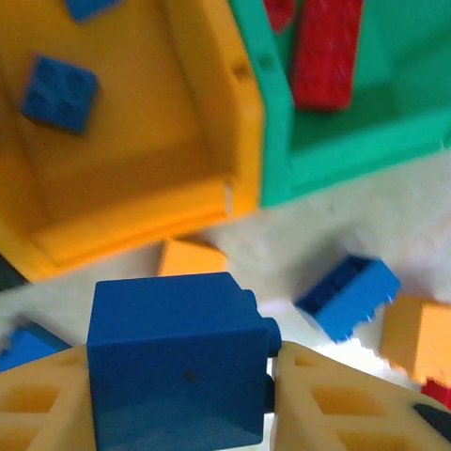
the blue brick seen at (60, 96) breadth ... 32 millimeters
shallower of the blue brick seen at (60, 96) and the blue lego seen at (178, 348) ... the blue lego
